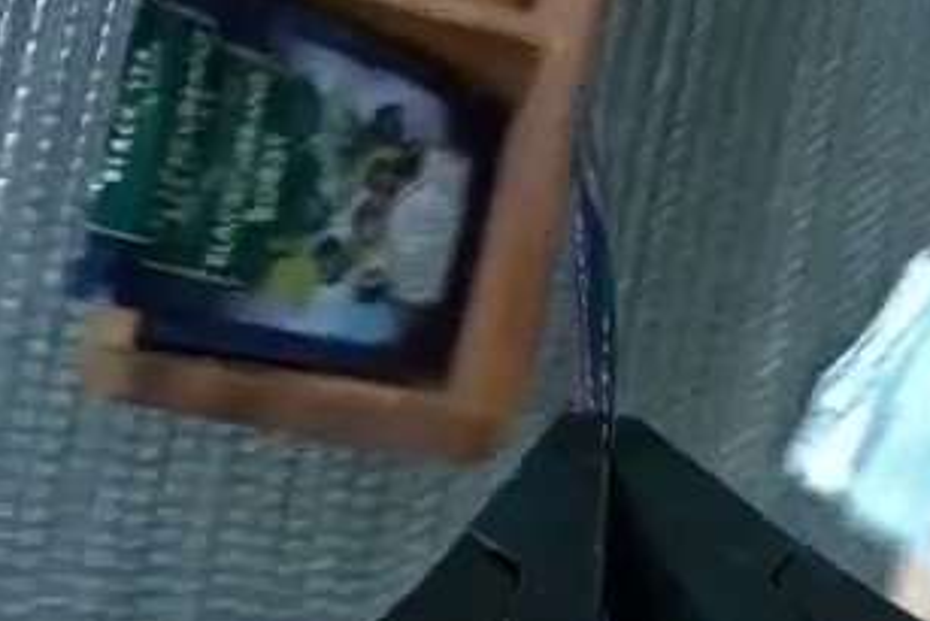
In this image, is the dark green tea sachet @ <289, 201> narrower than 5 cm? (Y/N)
N
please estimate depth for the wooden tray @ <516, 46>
19.2 cm
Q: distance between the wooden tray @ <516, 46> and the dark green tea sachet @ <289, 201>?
5.3 cm
